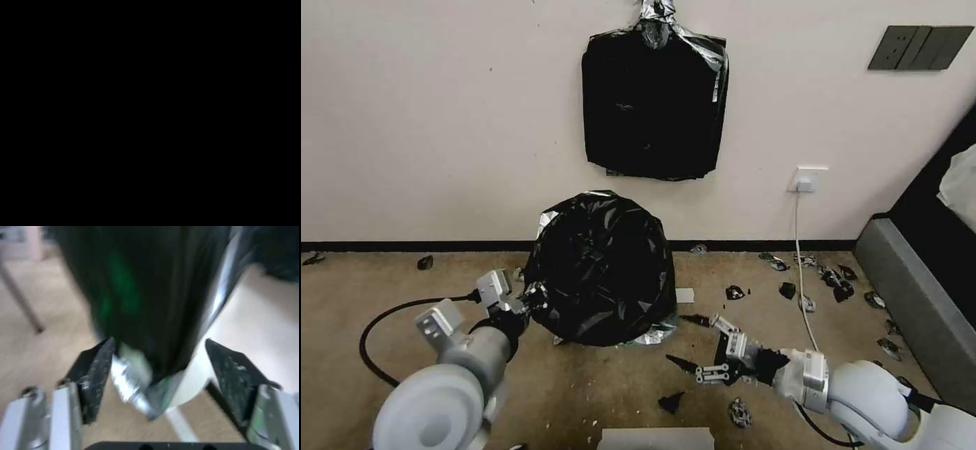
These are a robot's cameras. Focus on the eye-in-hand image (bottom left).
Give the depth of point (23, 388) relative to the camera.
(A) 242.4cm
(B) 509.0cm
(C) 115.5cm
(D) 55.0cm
D
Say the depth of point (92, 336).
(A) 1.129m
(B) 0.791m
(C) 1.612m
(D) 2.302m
B
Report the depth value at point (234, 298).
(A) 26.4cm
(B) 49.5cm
B
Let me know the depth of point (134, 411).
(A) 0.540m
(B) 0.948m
A
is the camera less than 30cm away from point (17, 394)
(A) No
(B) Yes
A
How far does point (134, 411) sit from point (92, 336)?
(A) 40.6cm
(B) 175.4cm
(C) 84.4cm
A
